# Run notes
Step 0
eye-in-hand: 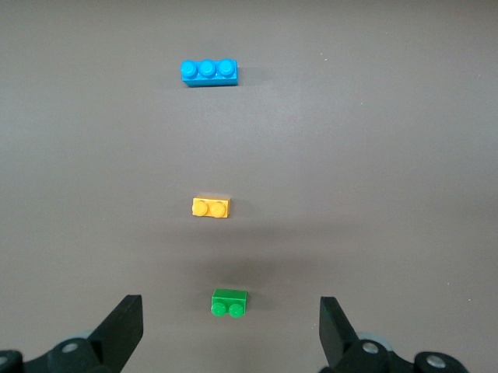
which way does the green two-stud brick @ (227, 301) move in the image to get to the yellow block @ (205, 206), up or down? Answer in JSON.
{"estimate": "up"}
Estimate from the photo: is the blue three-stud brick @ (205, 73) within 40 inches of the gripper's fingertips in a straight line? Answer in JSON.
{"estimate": true}
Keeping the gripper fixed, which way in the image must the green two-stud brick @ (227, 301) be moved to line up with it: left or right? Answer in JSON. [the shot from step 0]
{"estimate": "right"}
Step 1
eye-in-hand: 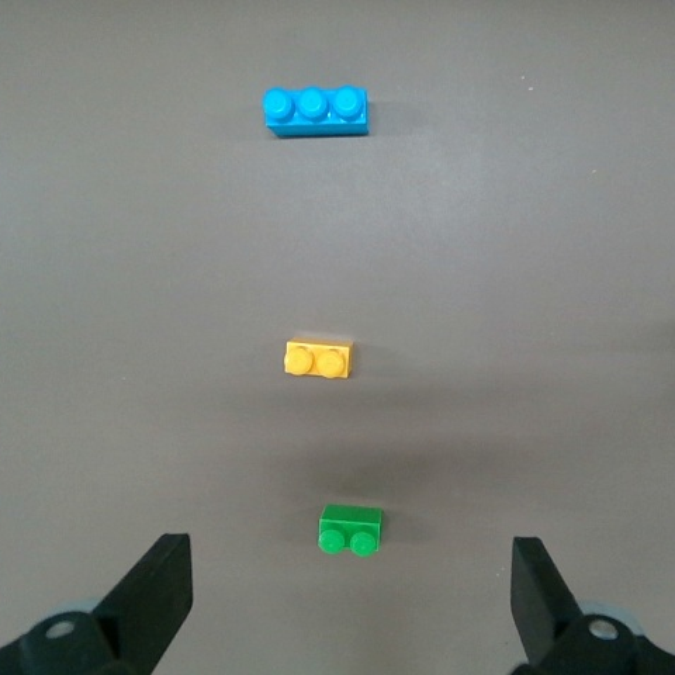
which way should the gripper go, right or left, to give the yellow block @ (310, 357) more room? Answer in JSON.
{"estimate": "right"}
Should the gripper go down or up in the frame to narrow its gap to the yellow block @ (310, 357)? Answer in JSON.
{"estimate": "up"}
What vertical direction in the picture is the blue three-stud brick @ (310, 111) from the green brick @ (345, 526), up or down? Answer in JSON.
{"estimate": "up"}
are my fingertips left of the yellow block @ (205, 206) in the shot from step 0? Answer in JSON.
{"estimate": false}
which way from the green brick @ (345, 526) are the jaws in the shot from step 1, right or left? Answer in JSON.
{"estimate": "right"}
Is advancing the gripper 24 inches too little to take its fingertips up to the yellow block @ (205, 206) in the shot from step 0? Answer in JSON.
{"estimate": false}
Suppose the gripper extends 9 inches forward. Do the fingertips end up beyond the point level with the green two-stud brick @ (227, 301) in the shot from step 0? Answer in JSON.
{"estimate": false}
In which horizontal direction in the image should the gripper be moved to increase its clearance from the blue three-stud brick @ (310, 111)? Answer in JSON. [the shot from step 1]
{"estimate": "right"}
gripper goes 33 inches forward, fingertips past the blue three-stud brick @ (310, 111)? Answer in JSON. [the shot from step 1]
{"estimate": true}
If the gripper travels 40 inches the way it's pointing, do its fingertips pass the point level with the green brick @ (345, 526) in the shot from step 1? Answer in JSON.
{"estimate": true}
